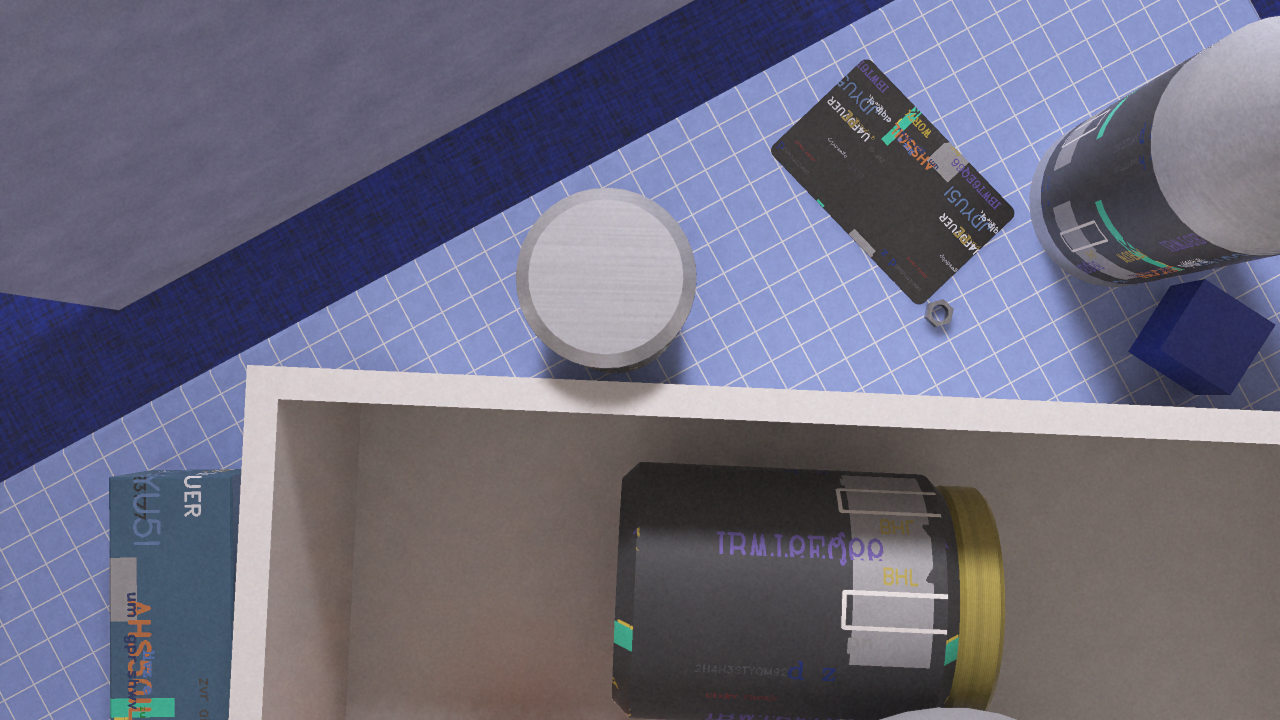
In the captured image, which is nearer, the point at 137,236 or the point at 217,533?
the point at 217,533

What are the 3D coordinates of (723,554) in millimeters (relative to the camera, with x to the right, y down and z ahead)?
(27, 63, 420)

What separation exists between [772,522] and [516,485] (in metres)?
0.12

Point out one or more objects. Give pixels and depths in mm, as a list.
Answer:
- nut (946, 308): 506 mm
- cube (1202, 338): 478 mm

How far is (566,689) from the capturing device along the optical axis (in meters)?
0.50

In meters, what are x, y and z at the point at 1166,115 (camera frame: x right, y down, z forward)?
(0.154, -0.072, 0.379)

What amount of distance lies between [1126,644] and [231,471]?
35.1 cm

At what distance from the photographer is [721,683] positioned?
422mm

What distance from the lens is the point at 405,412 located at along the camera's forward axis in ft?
1.66

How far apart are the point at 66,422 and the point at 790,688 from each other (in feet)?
3.83

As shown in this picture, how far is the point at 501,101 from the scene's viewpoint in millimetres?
1382

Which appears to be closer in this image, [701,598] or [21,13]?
[701,598]

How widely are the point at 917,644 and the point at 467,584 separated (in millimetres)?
180

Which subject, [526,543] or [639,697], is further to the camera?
[526,543]

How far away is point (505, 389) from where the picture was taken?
1.277ft

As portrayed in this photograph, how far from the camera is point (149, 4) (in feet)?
2.52

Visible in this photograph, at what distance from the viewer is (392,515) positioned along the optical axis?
50.5 centimetres

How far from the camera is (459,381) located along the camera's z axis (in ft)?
1.28
